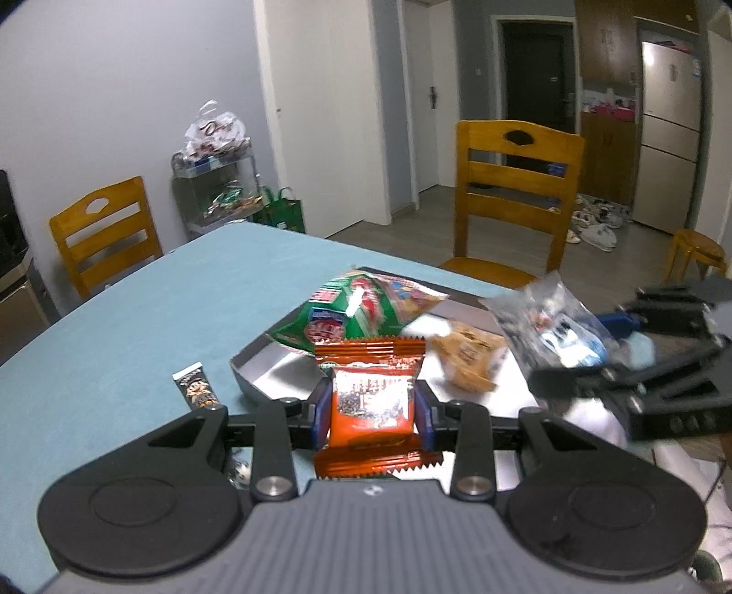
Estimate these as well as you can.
Could you estimate how far the spot at pixel [599, 78] is from the camera? Give it in m. Roughly is fine.
=> 2.2
For my depth test, please say which of the spot at pixel [164, 77] and the orange packet at [372, 407] is the farther object.
=> spot at pixel [164, 77]
How far does the spot at pixel [454, 22] lie from the point of view of this shot? Give it in m. Roughly is fine.
=> 2.3
